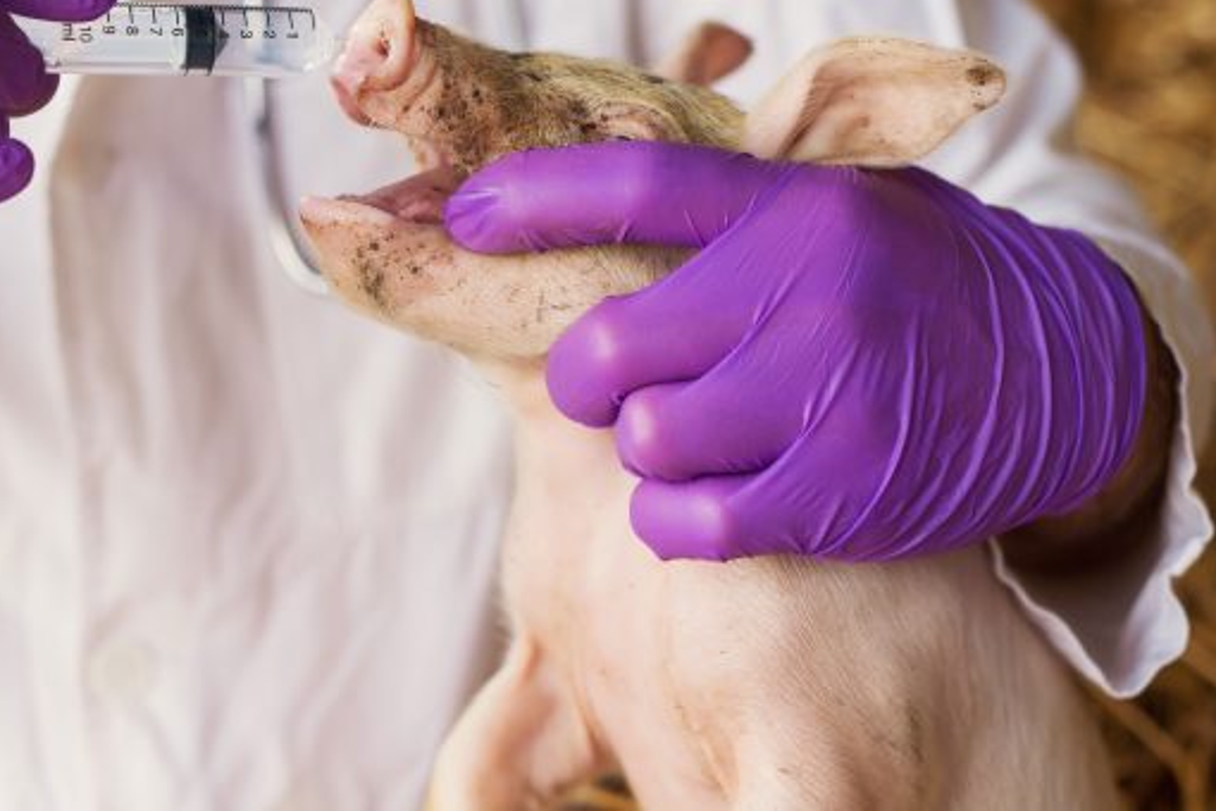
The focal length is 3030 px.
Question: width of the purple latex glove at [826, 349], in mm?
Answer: My estimate is 93 millimetres.

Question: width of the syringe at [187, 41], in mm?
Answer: My estimate is 16 millimetres.

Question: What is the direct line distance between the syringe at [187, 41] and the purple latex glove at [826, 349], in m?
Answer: That's roughly 0.172 metres.

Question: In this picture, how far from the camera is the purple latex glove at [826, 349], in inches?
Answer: Roughly 28.5 inches from the viewpoint.

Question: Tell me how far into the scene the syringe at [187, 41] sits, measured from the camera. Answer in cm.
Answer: Maybe 74.1 centimetres.

